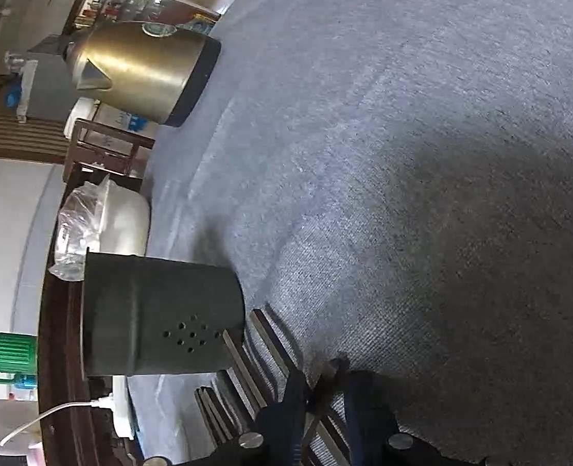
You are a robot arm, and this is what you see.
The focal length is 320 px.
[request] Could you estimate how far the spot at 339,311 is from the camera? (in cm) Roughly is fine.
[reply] 12 centimeters
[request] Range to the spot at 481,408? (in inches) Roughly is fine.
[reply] 3 inches
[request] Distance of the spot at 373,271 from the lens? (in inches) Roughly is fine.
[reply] 4 inches
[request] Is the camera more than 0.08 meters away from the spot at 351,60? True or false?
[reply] true
